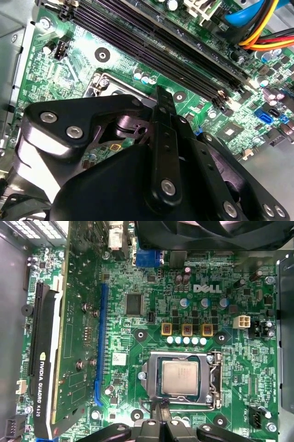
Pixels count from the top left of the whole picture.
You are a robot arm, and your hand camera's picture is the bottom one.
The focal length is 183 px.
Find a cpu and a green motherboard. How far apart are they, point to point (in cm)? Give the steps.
Cpu: pixel (180, 379), depth ≈ 16.2 cm
Green motherboard: pixel (230, 354), depth ≈ 16.7 cm
Gap across the image ≈ 5.1 cm
Depth gap = 16.7 - 16.2 = 0.5 cm
Total distance = sqrt(gap across the image^2 + depth gap^2) = sqrt(5.1^2 + 0.5^2) = 5.1 cm
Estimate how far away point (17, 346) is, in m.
0.18
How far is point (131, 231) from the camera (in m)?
0.15
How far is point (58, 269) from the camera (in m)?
0.19
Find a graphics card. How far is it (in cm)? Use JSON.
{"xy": [51, 359], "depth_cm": 10.5}
